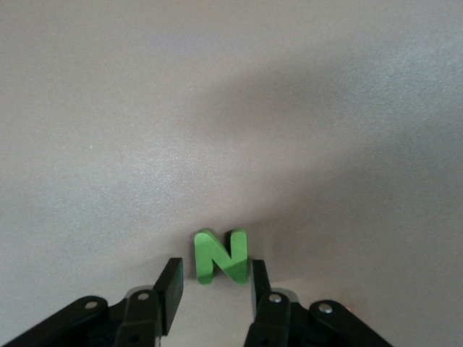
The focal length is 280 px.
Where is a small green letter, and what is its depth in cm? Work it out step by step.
Location: (210, 251)
Edge pixels: (195, 256), (247, 256)
Size in pixels = 247 − 195 = 52 px
Actual size ≈ 2.9 cm
Depth = focal length × actual size ÷ size in pixels = 280 × 2.9 ÷ 52 = 15.6 cm
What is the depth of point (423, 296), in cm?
16.3
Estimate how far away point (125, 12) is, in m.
0.151
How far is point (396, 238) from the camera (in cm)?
15.9
